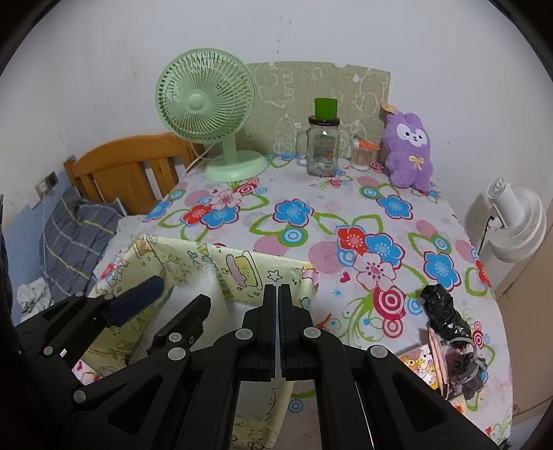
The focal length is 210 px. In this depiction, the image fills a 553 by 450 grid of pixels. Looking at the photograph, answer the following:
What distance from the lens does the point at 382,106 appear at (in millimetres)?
434

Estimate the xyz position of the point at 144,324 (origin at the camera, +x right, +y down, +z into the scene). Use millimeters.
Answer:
(-159, 107, 209)

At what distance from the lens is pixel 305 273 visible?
0.170 metres

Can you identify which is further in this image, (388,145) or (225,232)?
(388,145)

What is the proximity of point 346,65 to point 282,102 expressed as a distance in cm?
21.0

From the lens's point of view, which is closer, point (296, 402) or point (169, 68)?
point (296, 402)

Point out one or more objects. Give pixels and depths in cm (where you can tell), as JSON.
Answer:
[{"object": "yellow cartoon-print fabric box", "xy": [242, 267], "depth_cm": 19.3}, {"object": "small pouch", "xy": [463, 367]}, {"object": "purple plush animal", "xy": [410, 156], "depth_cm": 40.7}]

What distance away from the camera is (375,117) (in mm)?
474

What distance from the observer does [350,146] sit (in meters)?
0.550

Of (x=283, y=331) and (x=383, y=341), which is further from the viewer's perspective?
(x=383, y=341)

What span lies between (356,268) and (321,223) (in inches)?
4.27

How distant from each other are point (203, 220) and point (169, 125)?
0.238m

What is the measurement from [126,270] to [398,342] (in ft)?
1.049

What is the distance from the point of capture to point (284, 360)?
69 millimetres

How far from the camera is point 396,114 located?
425 mm

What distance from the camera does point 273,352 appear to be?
73mm

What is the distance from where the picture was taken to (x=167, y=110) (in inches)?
13.80

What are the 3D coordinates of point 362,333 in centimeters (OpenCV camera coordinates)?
(10.2, 11.2, 21.5)
